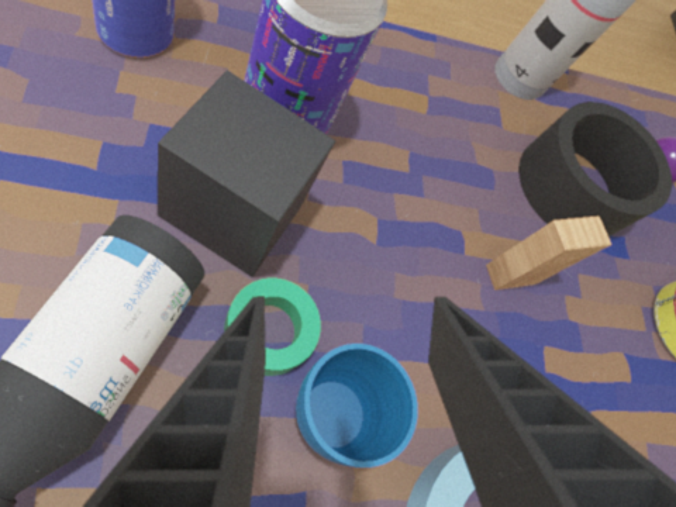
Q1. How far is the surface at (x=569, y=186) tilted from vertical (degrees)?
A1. 0

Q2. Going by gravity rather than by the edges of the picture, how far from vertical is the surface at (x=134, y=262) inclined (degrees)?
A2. 90

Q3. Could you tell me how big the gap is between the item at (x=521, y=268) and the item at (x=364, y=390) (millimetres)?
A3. 122

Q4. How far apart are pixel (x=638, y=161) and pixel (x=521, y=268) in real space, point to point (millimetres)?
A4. 163

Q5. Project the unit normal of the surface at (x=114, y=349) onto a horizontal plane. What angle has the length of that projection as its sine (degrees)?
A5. 34

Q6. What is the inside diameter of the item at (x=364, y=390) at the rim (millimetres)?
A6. 55

